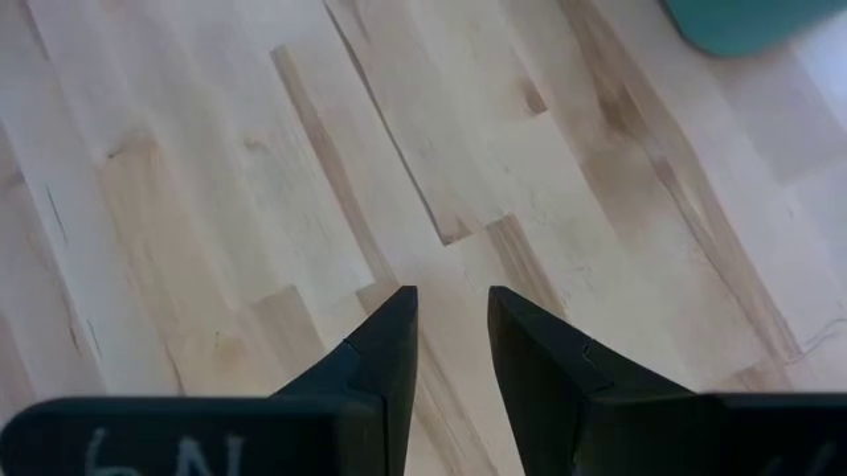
Q1. In the image from the wrist camera, what shift lines the gripper up on the green tray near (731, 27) (cm)? Answer in JSON. Use signs: + is right and up.
A1. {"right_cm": 15, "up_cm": 8}

